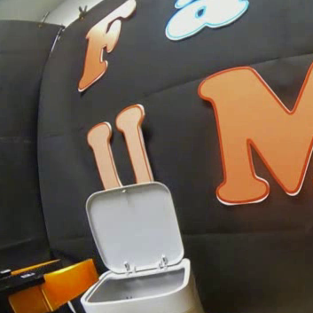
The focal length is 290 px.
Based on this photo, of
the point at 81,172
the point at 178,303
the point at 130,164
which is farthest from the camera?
the point at 81,172

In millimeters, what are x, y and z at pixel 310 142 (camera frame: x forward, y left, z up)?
(476, -282, 36)

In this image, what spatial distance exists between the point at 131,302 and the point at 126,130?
18.47 inches

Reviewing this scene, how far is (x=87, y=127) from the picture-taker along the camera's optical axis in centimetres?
87.4

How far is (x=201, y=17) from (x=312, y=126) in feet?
1.44

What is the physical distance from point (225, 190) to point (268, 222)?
12.1 cm

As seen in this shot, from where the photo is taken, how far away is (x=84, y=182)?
0.91 meters

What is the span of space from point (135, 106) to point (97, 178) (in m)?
0.27

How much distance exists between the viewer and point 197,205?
655mm

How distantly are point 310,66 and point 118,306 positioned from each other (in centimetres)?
59.9

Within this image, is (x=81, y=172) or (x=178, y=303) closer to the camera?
(x=178, y=303)

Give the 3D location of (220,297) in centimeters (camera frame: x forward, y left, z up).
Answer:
(65.6, -13.6, -41.4)

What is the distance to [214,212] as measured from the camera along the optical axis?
0.63 m

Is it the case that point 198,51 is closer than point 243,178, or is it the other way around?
point 243,178

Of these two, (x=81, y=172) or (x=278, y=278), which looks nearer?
(x=278, y=278)

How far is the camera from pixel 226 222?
0.61 m

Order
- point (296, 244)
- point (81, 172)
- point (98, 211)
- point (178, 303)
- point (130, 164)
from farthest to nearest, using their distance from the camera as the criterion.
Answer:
point (81, 172) > point (130, 164) > point (98, 211) > point (296, 244) > point (178, 303)

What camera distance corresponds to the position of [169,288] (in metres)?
0.57

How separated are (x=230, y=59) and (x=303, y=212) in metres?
0.41

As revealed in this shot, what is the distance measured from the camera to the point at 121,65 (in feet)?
2.58

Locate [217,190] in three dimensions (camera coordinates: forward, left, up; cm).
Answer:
(61.5, -13.6, -8.5)

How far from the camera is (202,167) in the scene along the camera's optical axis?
25.10 inches

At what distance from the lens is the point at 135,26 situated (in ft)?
2.52
